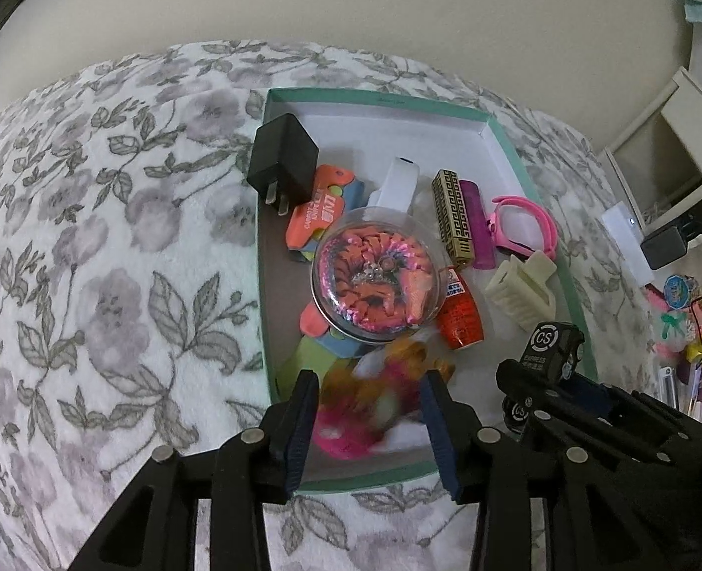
**Question:** Point to a black plug adapter.
**Answer:** (282, 162)

